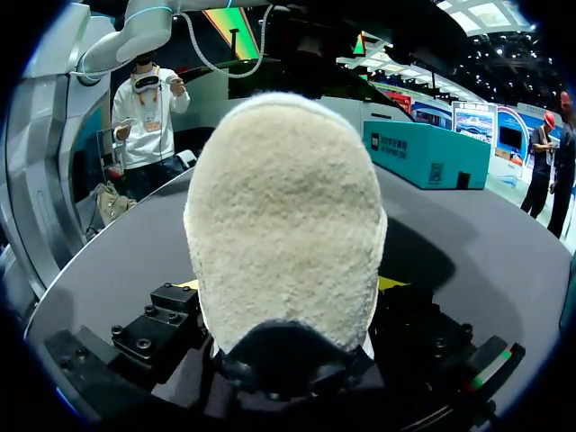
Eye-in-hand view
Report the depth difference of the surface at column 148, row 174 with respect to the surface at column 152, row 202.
59.7 cm
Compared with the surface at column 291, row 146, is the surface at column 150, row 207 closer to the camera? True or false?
false
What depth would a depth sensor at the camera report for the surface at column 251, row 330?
4.9 cm
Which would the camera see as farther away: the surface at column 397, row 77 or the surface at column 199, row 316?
the surface at column 397, row 77
